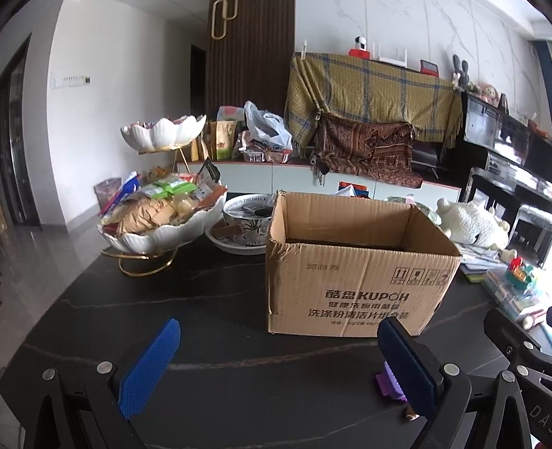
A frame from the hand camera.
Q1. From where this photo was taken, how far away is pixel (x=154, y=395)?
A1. 8.0 inches

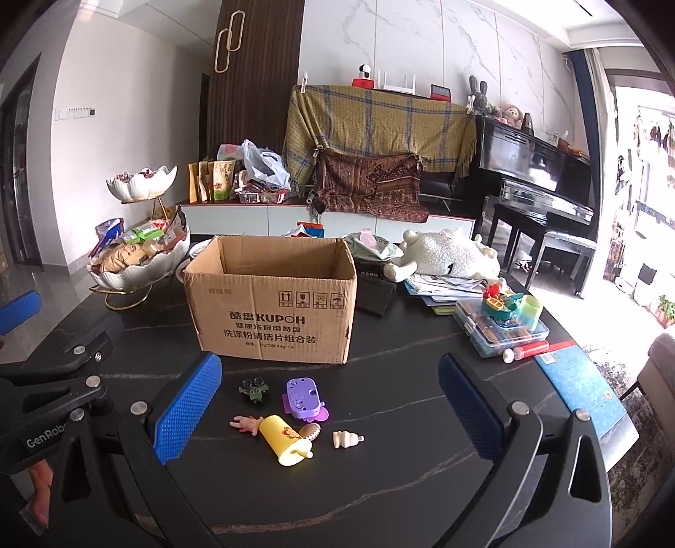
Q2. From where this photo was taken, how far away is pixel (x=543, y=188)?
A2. 48.0 inches

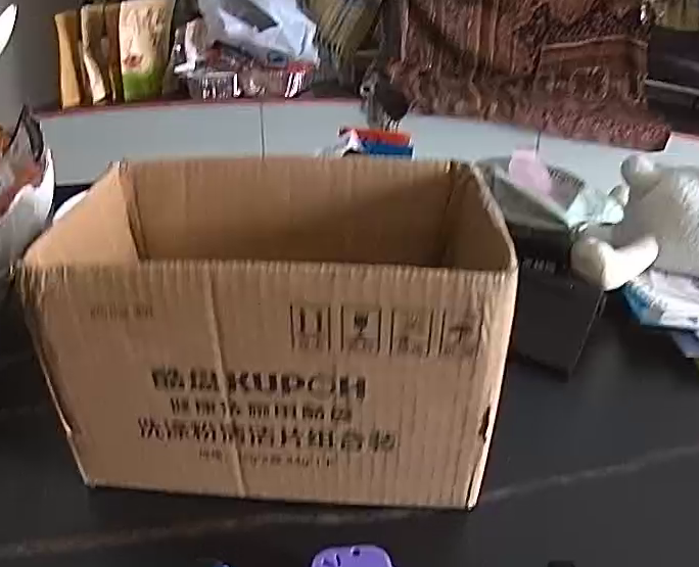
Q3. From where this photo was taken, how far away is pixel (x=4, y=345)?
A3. 19.5 inches

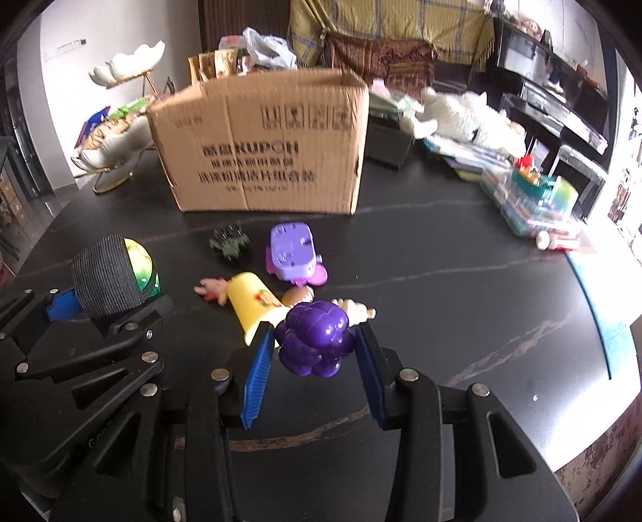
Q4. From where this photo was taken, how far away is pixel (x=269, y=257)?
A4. 9.3 inches

